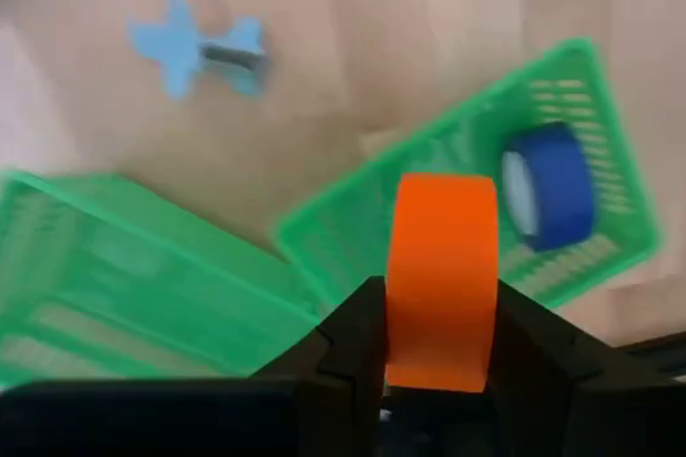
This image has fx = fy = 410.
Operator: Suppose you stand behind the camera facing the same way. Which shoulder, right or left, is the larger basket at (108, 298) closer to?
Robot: left
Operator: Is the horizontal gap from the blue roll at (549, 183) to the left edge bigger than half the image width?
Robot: yes
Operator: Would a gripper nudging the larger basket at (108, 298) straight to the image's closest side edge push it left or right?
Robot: left
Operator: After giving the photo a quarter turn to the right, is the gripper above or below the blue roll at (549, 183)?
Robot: above
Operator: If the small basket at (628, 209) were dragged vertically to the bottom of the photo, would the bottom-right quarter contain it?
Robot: yes
